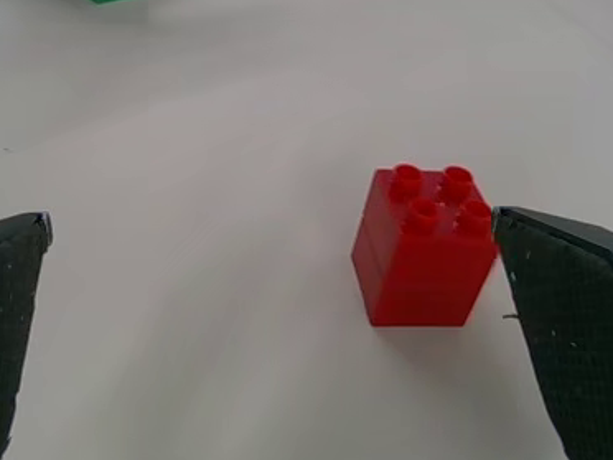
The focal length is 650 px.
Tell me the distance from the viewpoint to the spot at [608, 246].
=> 82 mm
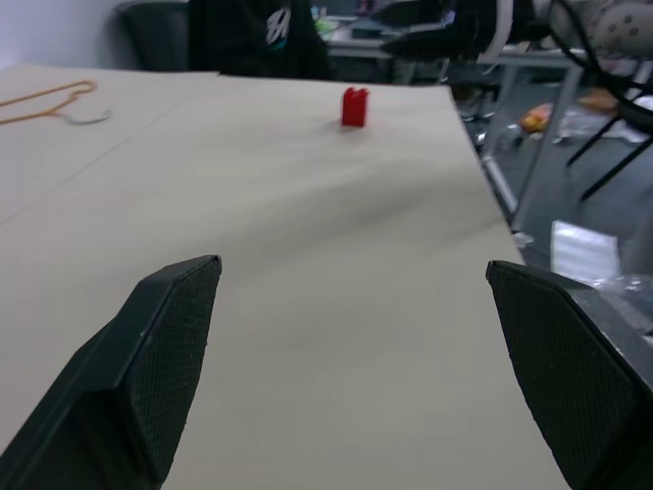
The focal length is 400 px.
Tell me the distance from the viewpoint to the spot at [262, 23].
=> 916 mm
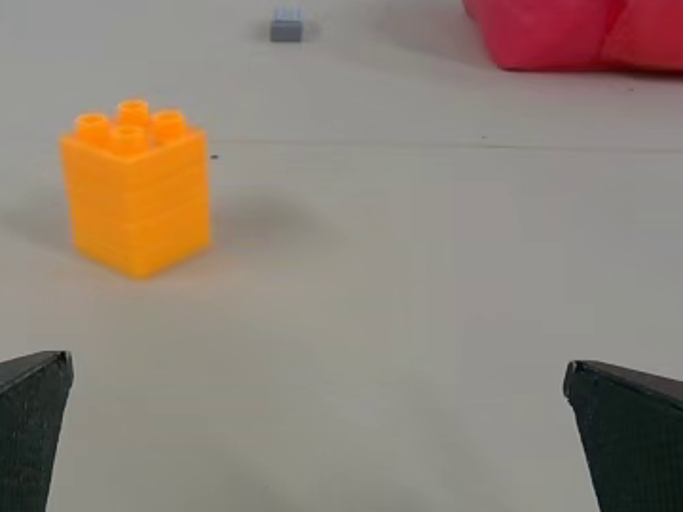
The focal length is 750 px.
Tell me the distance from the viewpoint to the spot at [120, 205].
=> 215 mm
